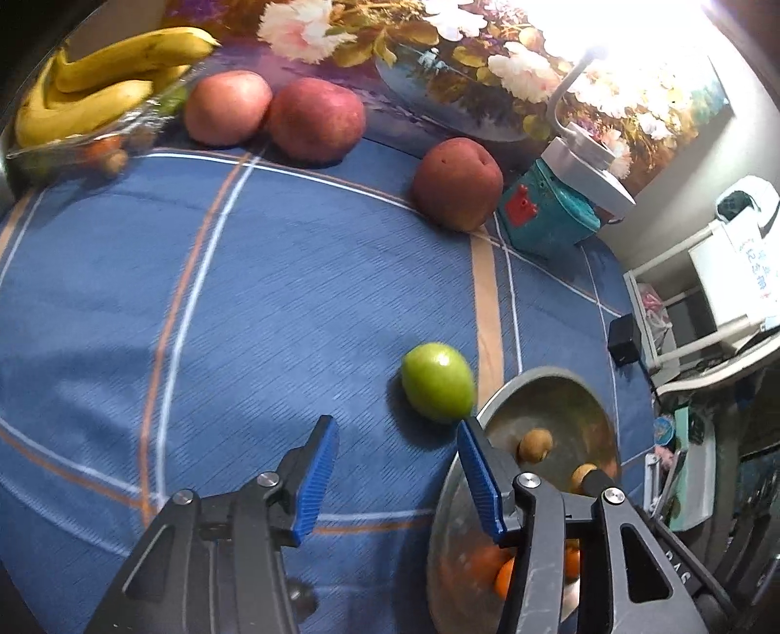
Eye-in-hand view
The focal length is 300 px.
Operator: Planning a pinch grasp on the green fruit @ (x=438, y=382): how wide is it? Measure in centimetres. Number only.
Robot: 4.0
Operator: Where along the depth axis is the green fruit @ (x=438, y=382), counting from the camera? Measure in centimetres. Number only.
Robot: 15.8
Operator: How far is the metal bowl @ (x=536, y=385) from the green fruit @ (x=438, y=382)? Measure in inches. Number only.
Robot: 3.5
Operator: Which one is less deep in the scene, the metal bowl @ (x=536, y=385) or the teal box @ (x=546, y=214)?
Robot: metal bowl
